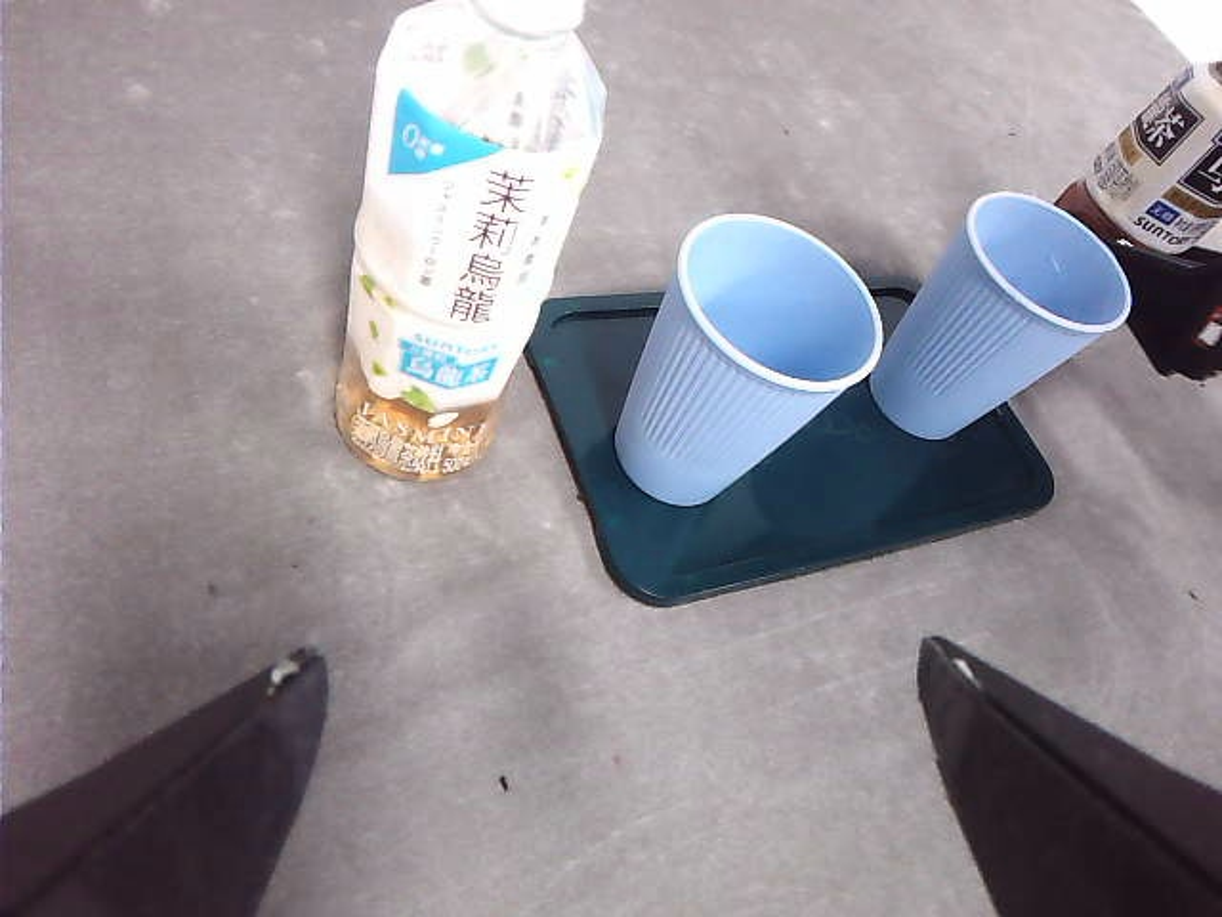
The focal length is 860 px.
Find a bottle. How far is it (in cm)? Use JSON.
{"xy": [489, 96], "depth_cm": 22.4}
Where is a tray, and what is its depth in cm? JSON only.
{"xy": [854, 488], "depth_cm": 43.8}
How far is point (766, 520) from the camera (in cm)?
40.8
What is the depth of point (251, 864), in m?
0.10
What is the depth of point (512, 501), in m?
0.37
